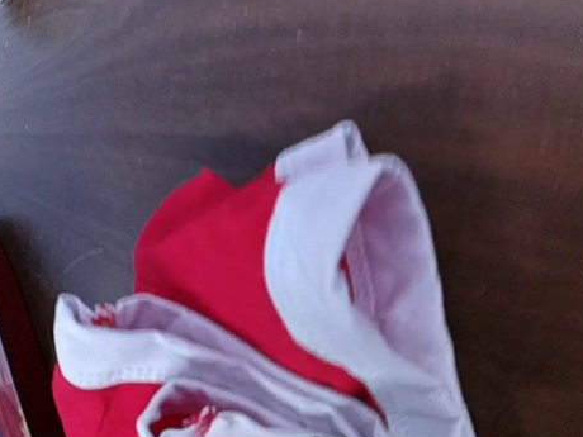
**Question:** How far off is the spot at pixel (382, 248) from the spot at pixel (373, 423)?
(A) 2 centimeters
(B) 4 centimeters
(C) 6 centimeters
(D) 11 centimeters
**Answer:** (B) 4 centimeters

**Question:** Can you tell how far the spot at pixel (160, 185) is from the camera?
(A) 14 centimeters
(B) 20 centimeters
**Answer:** (A) 14 centimeters

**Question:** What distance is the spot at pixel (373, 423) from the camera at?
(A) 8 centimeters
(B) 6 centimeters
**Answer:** (A) 8 centimeters

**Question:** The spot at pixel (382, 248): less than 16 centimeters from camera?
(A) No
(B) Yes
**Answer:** (B) Yes

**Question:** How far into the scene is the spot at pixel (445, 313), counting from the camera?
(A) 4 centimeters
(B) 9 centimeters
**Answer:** (B) 9 centimeters

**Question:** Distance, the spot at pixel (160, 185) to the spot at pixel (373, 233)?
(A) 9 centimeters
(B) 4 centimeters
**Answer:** (A) 9 centimeters

